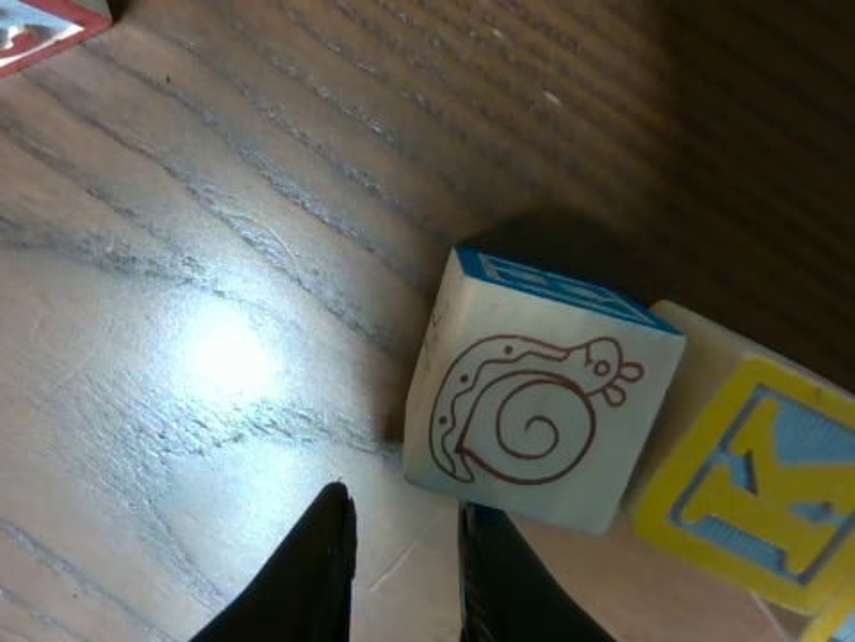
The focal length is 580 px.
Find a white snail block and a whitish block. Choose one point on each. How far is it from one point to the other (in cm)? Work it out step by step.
White snail block: at (547, 357), depth ≈ 7.5 cm
Whitish block: at (784, 473), depth ≈ 7.5 cm
Offset in the image plane ≈ 3.5 cm
Depth offset = 7.5 - 7.5 = 0.0 cm
Straight-line distance = √(offset in the image plane² + depth offset²) = √(3.5² + 0.0²) = 3.5 cm
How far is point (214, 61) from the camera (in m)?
0.097
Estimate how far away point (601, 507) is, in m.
0.079
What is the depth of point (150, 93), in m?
0.099
